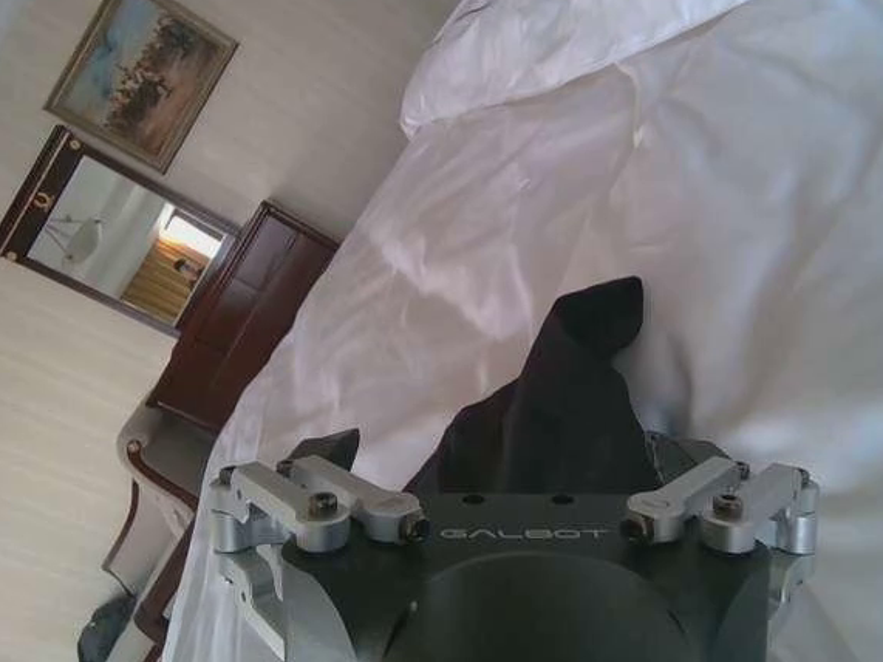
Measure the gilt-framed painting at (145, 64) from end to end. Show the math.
Real size: about 79.6 cm
Edge pixels: (103, 139), (180, 5)
Size in pixels = sqrt((180 - 103)^2 + (139 - 5)^2) = 155 px
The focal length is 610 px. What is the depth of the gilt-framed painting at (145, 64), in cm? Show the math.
Depth = focal length * real size / size in pixels = 610 * 79.6 / 155 = 313.3 cm
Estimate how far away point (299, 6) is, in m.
3.235
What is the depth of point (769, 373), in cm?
23.7
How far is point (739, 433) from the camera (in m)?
0.235
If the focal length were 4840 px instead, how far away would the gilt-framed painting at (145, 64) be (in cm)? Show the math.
Depth = focal length * real size / size in pixels = 4840 * 79.6 / 155 = 2485.6 cm
